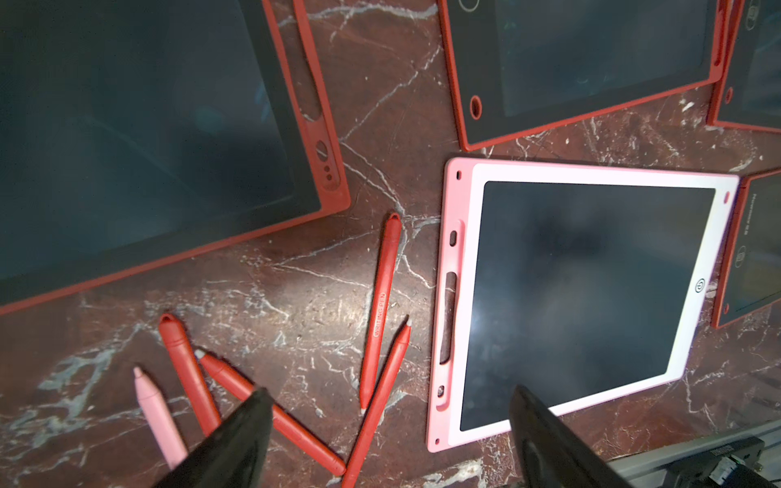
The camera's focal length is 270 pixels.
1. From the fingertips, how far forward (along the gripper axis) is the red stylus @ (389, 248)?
I'd say 7 cm.
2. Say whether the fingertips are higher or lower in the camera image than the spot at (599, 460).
The fingertips are higher in the camera image.
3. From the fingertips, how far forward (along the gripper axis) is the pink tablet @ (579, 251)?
I'd say 11 cm.
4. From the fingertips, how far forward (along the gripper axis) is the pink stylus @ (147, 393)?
I'd say 2 cm.
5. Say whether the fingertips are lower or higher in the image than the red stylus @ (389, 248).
The fingertips are lower in the image.
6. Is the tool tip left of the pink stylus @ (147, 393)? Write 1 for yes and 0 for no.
0
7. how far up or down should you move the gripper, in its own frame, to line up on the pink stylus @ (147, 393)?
Move the gripper 3 cm down.
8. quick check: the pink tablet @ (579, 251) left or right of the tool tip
It's right for the pink tablet @ (579, 251).
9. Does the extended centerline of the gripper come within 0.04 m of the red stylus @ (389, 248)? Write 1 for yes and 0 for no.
1
